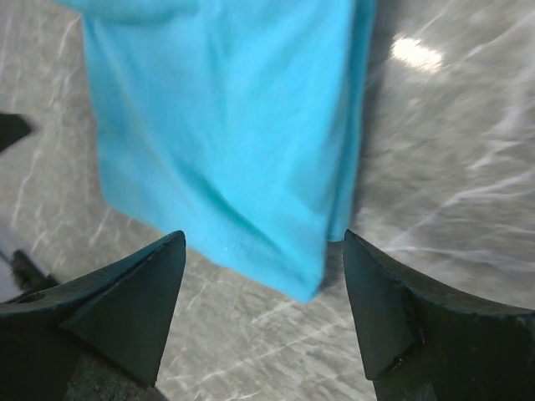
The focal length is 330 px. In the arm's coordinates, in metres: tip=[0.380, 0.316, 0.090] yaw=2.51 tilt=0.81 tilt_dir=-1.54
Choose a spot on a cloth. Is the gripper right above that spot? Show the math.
Cloth: at (227, 100)
Where the gripper would land: (315, 210)
Gap right in the image ≈ -0.064 m
Gap up in the image ≈ 0.062 m
Image right, in the arm's axes = (cos(yaw), sin(yaw)) = (cos(2.51), sin(2.51)) = (-0.807, 0.590)
Image up, in the arm's axes = (-sin(yaw), cos(yaw)) = (-0.590, -0.807)
Move = gap right × image right + gap up × image up = -0.064 × (-0.807, 0.590) + 0.062 × (-0.590, -0.807) = (0.015, -0.088) m
Target = tip + move = (0.380, 0.316) + (0.015, -0.088) = (0.395, 0.228) m
Length of the move = √(0.015² + (-0.088)²) = 0.089 m
Lined up (within 0.02 m)? 0.089 ≥ 0.02, so no
